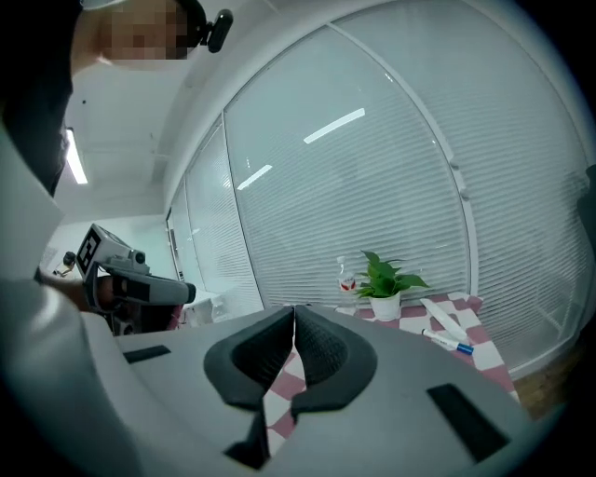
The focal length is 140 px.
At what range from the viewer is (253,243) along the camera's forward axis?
883 millimetres

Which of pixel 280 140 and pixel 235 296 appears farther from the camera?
pixel 235 296

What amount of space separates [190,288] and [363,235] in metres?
0.56

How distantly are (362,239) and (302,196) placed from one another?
33.9 centimetres

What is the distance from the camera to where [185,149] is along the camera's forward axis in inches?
55.52

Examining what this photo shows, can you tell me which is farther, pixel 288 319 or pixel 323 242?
pixel 323 242

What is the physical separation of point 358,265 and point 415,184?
0.38 meters

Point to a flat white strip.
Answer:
(445,318)

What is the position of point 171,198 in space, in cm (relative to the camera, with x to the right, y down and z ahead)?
(-221.3, -65.9, 195.0)

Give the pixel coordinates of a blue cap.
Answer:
(465, 349)

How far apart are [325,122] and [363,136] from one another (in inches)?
7.84

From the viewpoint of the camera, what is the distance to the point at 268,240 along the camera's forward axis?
0.81 metres

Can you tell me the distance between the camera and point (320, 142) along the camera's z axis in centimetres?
57.1

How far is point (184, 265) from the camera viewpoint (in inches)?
76.07

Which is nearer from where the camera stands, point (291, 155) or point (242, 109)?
point (291, 155)

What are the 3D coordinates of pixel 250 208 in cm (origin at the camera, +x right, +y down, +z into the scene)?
(-30.3, -18.0, 86.6)

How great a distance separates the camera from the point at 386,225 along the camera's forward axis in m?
0.48

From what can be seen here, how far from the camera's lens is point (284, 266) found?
768 mm

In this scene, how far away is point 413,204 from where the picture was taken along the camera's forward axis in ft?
1.35
